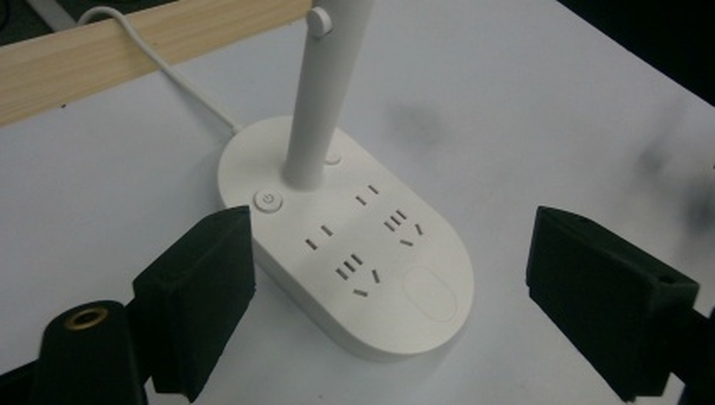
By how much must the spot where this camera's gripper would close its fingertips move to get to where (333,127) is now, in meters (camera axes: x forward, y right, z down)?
(0.068, -0.022, -0.045)

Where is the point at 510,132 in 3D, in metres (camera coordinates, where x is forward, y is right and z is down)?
(0.349, 0.146, -0.067)

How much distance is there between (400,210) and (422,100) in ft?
0.49

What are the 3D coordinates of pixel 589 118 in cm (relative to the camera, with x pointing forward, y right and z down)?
(39.4, 25.1, -9.1)

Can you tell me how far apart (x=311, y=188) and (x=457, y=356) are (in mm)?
139

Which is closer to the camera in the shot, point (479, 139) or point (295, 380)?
point (295, 380)

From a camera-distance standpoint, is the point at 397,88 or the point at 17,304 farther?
the point at 397,88

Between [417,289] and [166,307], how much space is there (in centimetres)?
16.3

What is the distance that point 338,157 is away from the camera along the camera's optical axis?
0.24 meters

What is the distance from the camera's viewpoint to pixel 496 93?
0.37 m

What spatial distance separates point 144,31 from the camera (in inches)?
12.34

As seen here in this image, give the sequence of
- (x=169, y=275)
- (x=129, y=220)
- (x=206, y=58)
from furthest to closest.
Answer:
(x=206, y=58), (x=129, y=220), (x=169, y=275)

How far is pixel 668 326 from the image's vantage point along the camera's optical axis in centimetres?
6.6

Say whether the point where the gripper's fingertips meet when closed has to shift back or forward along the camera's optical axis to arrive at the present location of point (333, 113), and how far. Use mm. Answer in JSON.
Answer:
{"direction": "forward", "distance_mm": 57}

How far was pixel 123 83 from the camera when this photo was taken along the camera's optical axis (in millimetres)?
260

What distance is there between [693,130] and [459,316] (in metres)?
0.44

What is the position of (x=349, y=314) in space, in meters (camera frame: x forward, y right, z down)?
(0.192, -0.004, 0.059)

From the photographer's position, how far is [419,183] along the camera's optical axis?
0.29 m

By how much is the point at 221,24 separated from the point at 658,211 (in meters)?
0.45

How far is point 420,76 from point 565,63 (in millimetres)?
213

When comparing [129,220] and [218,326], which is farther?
[129,220]

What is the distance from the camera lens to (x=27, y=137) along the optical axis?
224mm

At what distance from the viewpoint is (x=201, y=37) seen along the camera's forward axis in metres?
0.33

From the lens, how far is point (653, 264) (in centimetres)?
7.0

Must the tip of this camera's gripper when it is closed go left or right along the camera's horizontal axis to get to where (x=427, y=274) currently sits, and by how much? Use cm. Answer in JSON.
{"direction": "right", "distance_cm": 3.1}

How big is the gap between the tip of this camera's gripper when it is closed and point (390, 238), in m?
0.11

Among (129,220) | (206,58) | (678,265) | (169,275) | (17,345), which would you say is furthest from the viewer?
(678,265)
